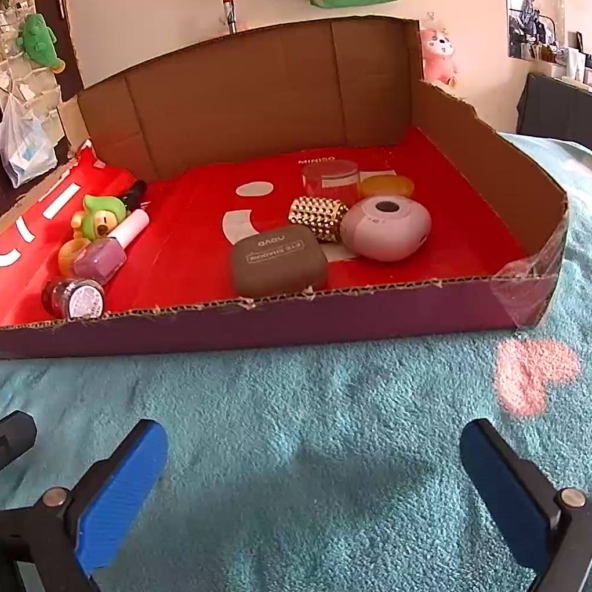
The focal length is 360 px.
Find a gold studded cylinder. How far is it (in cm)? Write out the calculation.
Location: (317, 216)
Opposite edges: (289, 210), (340, 224)
Size in the image = √((340 - 289)² + (224 - 210)²) = 53 px
Physical size ≈ 3.1 cm
Depth = focal length × physical size / size in the image = 360 × 3.1 / 53 = 21.1 cm
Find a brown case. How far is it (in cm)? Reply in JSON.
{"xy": [279, 260], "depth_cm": 17.3}
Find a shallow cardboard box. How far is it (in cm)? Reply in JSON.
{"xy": [253, 317], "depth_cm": 13.1}
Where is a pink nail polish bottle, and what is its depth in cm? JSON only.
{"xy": [105, 254], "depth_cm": 21.1}
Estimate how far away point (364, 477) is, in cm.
11.4
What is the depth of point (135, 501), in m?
0.082
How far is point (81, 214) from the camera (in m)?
0.236
